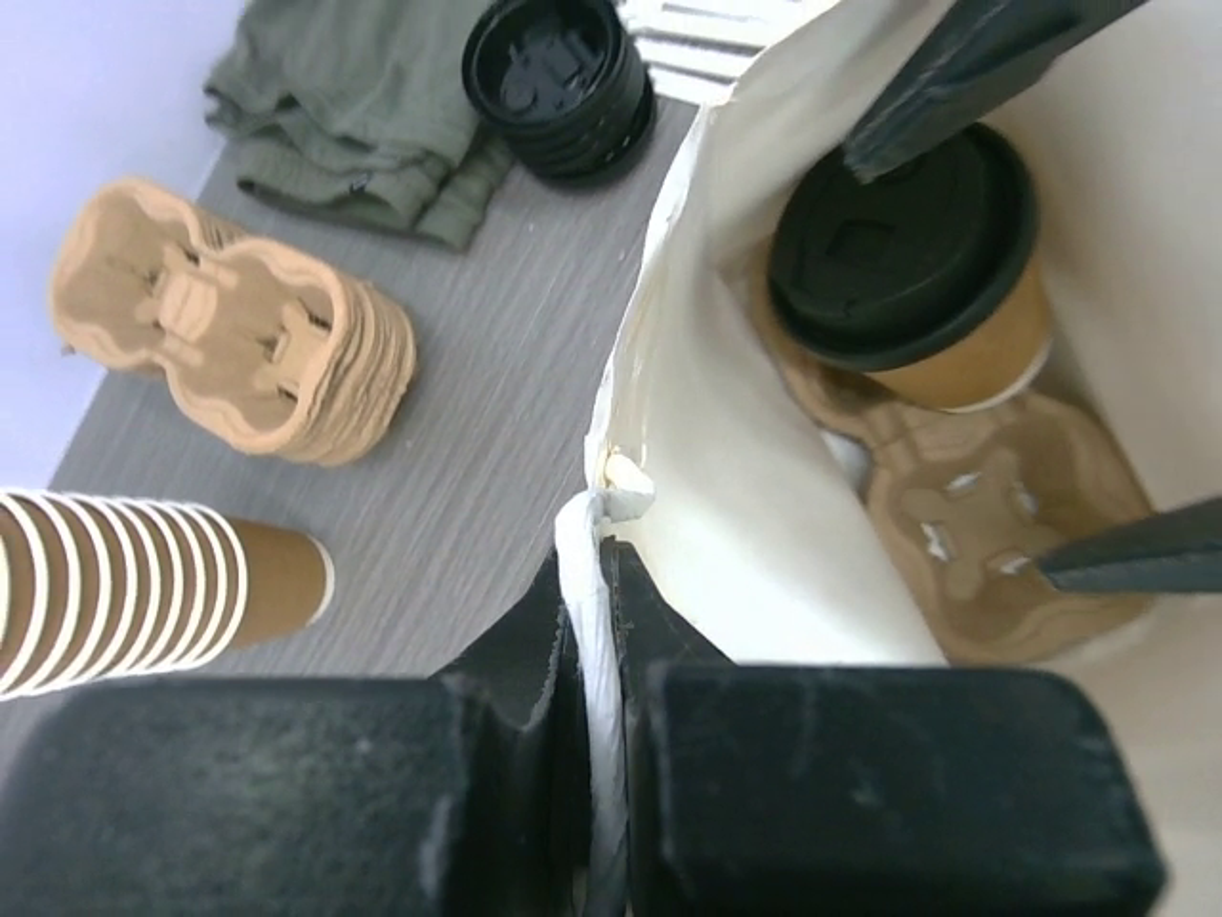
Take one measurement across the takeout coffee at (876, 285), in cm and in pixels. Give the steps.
Real size ≈ 7.9 cm
Endpoints: (773, 305), (1032, 256)
Apparent size = √((1032 − 773)² + (305 − 256)²) = 264 px
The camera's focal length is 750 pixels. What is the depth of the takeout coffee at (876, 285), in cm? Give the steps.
Depth = focal length × real size ÷ apparent size = 750 × 7.9 ÷ 264 = 22.4 cm
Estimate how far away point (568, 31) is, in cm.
40.7
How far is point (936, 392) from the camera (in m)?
0.276
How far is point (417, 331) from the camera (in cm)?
47.9
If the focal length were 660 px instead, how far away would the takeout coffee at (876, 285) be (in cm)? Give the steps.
Depth = focal length × real size ÷ apparent size = 660 × 7.9 ÷ 264 = 19.8 cm
